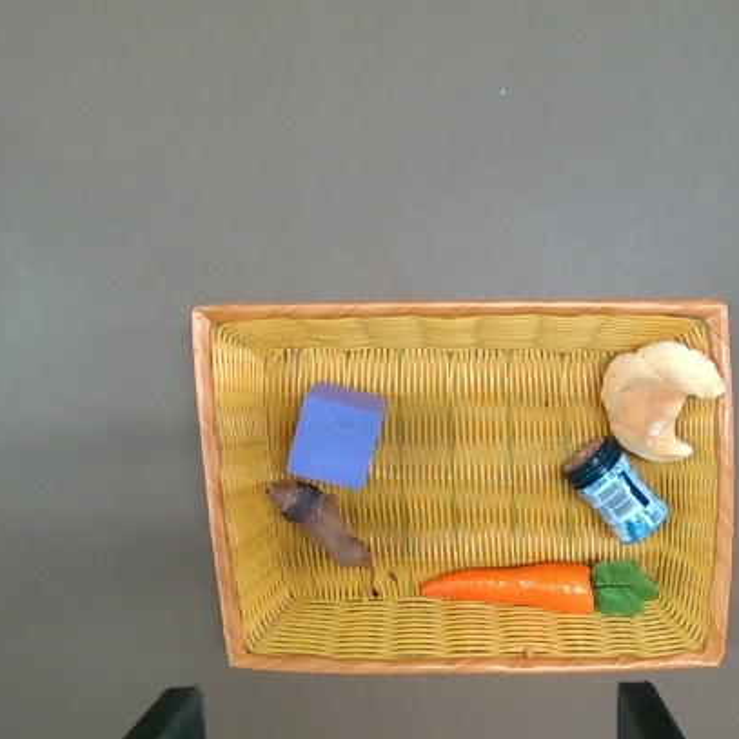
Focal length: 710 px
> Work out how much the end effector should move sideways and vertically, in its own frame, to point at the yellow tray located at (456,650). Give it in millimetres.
right 12, down 154
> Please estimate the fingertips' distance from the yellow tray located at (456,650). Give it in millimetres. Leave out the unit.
408
